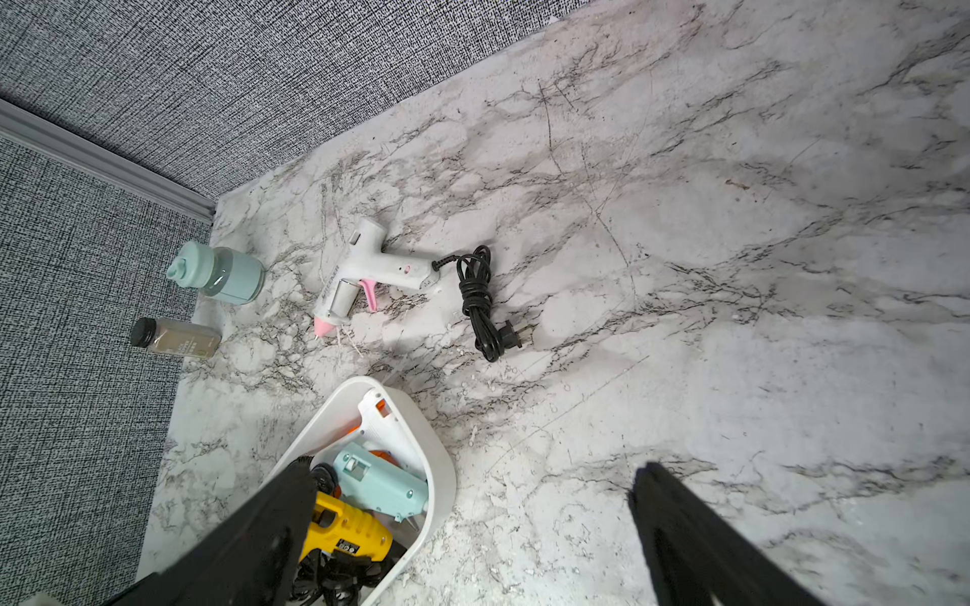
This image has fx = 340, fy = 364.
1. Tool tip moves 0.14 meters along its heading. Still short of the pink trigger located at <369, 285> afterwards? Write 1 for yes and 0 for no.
1
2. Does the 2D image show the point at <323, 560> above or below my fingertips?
below
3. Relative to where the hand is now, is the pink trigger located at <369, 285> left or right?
left
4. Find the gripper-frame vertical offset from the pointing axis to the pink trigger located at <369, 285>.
down: 0.094 meters
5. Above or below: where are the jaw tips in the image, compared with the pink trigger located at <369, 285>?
below
